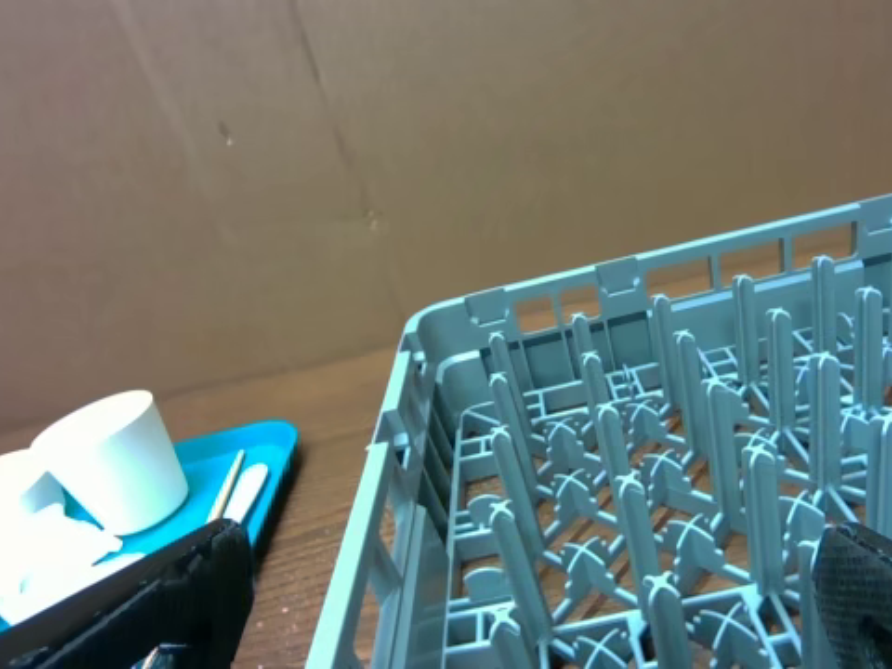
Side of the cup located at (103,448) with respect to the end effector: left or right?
left
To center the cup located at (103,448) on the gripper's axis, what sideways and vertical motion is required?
left: 281mm and down: 159mm
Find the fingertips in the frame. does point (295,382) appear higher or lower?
higher
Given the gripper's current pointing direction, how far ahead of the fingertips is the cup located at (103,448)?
about 248mm
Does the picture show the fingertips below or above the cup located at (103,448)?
below
